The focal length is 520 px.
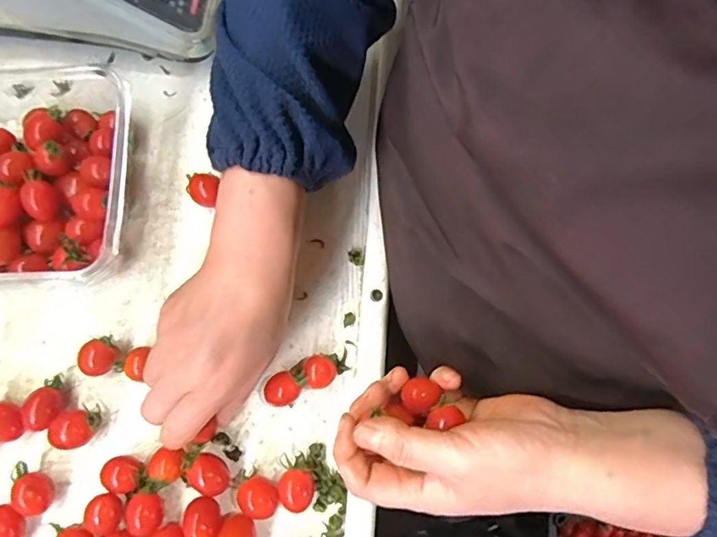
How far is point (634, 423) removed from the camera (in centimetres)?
29.9

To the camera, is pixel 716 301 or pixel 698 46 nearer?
pixel 698 46

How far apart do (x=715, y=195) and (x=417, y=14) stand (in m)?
0.210

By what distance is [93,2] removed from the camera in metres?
0.383

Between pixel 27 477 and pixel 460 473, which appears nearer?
pixel 460 473

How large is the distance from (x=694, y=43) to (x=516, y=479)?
0.210m

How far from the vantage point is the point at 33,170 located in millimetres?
392

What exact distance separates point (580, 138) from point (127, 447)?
0.363 m

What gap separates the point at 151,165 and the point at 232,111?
0.147 metres

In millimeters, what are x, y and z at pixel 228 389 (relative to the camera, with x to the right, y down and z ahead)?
(-82, 77, 332)

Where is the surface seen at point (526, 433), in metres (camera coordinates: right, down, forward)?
(0.090, 0.088, 0.280)

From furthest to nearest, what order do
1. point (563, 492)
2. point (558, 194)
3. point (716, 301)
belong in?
point (563, 492) → point (558, 194) → point (716, 301)

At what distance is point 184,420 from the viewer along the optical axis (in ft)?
1.081

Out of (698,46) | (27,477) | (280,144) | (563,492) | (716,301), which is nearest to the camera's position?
(698,46)

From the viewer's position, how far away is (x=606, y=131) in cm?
19.1

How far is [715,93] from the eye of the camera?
0.164 m

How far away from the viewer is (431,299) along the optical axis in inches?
14.56

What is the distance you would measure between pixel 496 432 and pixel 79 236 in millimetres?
329

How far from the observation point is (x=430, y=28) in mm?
303

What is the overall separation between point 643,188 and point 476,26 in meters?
0.101

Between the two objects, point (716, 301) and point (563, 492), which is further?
point (563, 492)

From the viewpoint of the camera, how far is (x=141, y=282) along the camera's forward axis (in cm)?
41.4

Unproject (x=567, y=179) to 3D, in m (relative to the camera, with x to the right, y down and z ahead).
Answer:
(0.082, -0.035, 0.206)
